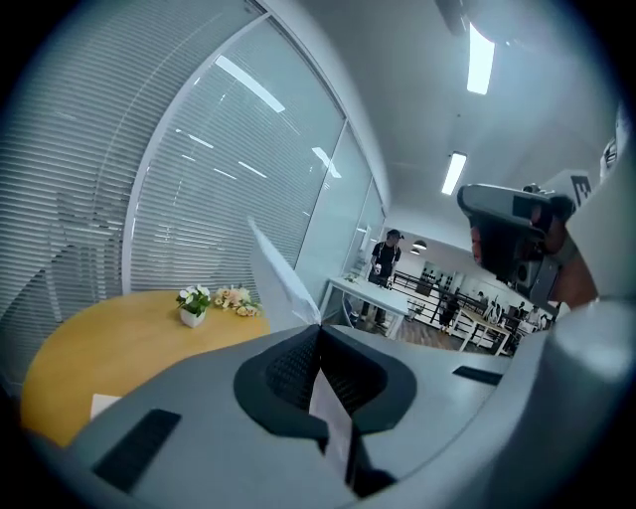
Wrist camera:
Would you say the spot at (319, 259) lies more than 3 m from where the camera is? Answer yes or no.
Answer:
no
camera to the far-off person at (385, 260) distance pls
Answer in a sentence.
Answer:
The distance from the camera to the far-off person at (385, 260) is 2.45 m.
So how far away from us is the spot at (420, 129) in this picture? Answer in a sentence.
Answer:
The spot at (420, 129) lies at roughly 1.77 m from the camera.
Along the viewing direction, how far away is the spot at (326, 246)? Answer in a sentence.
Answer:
The z-distance from the camera to the spot at (326, 246) is 1.59 m.
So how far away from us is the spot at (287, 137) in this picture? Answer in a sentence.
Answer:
From where the picture was taken, the spot at (287, 137) is about 0.80 m away.
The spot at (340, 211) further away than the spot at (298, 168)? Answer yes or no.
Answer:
yes
